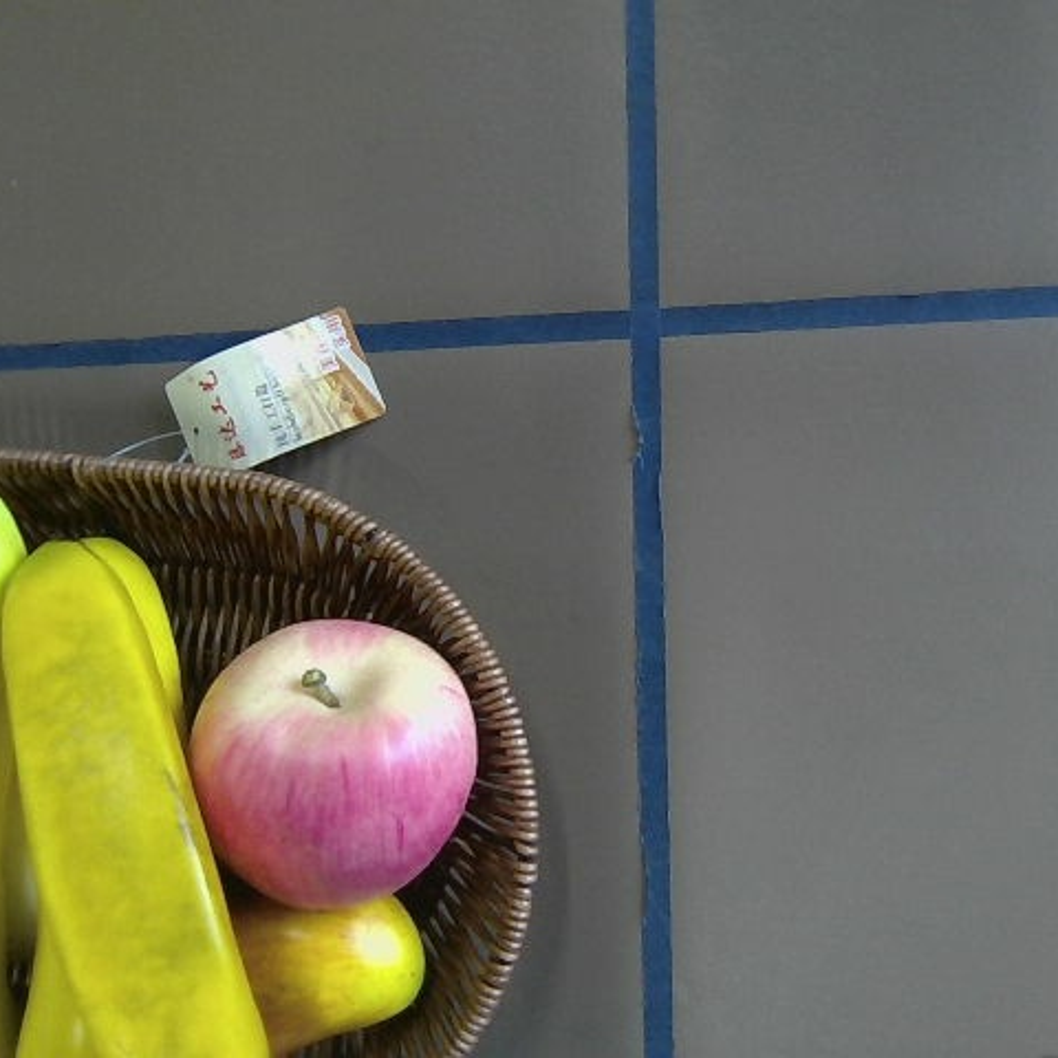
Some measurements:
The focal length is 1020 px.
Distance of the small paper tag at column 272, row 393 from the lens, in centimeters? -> about 36.2 cm
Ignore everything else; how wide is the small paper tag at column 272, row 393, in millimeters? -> about 42 mm
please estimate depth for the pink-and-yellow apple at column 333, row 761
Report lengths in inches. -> about 10.9 in
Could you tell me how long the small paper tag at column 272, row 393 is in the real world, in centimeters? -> about 7.2 cm
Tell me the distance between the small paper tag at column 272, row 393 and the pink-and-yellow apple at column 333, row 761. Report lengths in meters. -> about 0.148 m
